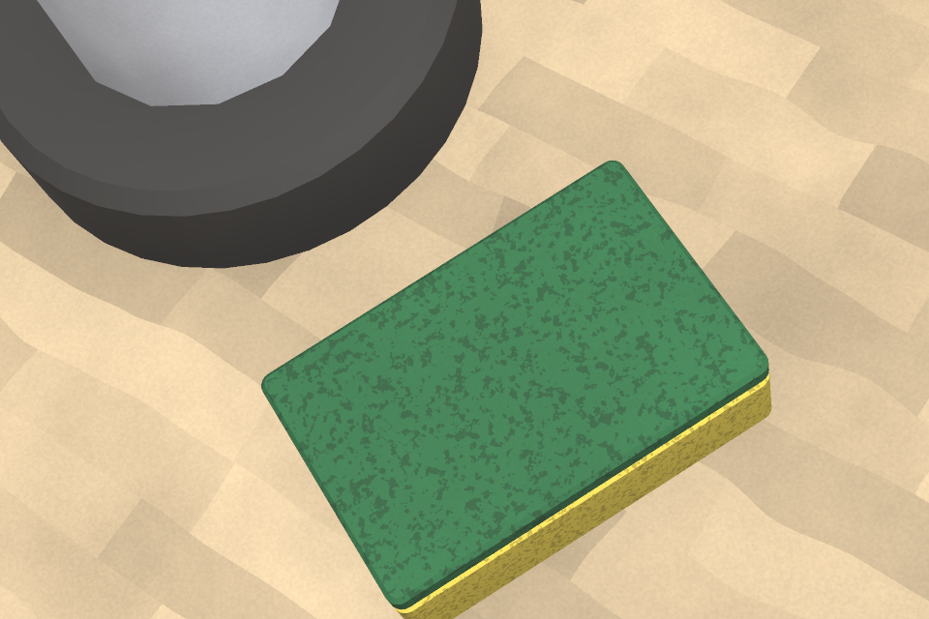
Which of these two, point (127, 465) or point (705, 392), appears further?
point (127, 465)

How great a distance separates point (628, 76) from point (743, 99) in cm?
2.7

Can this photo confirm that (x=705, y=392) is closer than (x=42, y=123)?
Yes

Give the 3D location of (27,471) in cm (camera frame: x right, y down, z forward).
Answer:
(-9.6, 3.6, 40.0)

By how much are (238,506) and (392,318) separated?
0.185ft

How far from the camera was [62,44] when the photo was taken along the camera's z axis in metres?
0.40

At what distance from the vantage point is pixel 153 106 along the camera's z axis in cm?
38.9

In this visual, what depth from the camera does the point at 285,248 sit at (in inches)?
15.77

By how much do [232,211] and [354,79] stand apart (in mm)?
38

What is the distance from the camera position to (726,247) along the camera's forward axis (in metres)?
0.39

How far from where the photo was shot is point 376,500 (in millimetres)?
352

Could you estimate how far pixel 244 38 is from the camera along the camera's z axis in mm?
370

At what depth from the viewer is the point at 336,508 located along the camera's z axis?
353mm

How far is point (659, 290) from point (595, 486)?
4.1 cm

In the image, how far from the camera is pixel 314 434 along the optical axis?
1.180ft

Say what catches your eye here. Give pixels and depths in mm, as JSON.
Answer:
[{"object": "sponge", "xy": [521, 395], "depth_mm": 355}]

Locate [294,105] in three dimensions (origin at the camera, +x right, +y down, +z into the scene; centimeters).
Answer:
(-3.6, -4.3, 38.3)

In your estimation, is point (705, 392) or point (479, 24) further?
point (479, 24)
